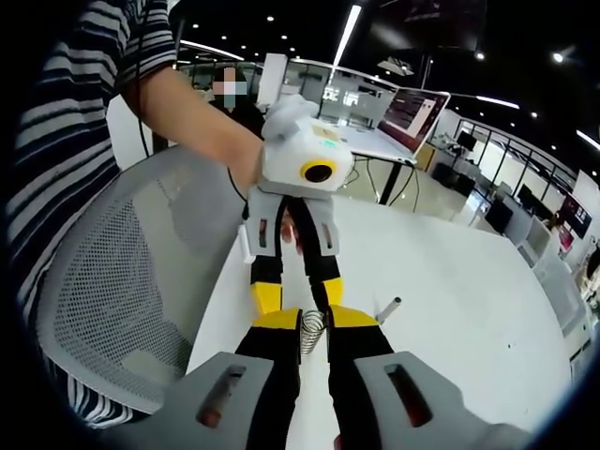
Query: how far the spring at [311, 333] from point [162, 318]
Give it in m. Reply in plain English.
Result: The estimated distance from point [162, 318] to the spring at [311, 333] is 0.199 m.
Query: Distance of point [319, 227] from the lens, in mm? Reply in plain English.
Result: The estimated depth of point [319, 227] from the camera is 192 mm.
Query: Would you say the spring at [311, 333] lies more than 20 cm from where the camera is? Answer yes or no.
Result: No
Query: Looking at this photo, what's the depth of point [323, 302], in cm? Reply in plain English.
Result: The range from the camera to point [323, 302] is 16.5 cm.
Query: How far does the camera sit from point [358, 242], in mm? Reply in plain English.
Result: In camera coordinates, point [358, 242] has a depth of 400 mm.
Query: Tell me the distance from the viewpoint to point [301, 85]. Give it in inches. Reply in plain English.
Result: Point [301, 85] has a depth from the camera of 169.5 in.
